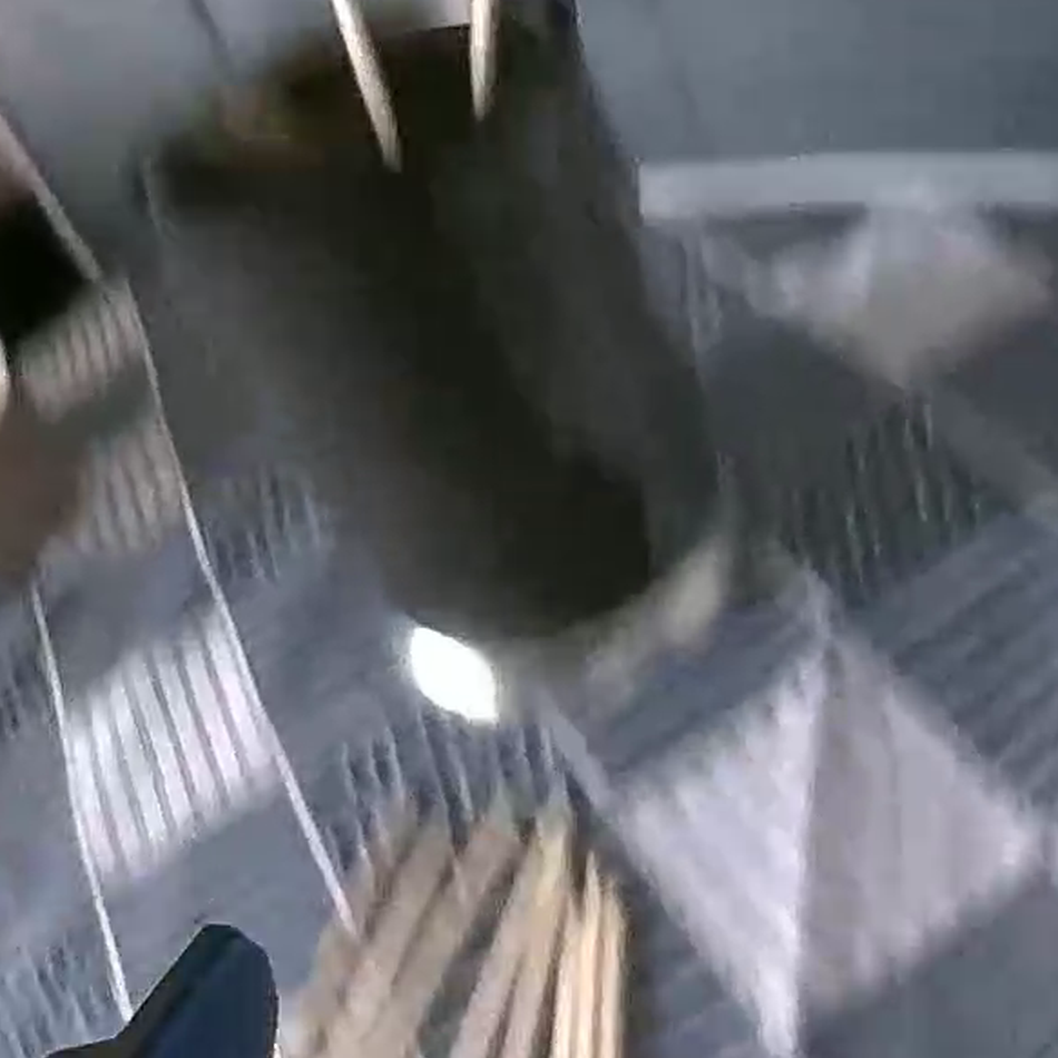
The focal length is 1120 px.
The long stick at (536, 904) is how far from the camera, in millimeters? About 269 mm.
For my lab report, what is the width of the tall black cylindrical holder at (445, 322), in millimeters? About 89 mm.
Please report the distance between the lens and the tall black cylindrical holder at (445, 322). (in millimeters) About 215 mm.
